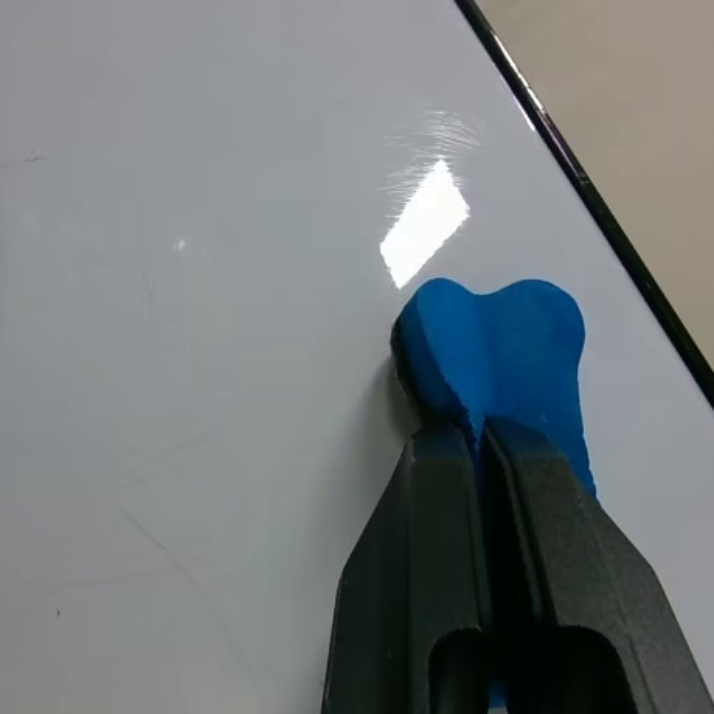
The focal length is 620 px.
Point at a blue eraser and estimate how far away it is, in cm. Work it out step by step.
Position in the image: (497, 353)
Edges: (411, 394), (577, 383)
Size in pixels = √((577 - 411)² + (394 - 383)²) = 166 px
Actual size ≈ 3.0 cm
Distance = focal length × actual size / size in pixels = 620 × 3.0 / 166 = 11.2 cm
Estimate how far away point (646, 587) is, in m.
0.063
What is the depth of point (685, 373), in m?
0.135
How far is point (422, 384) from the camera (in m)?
0.103
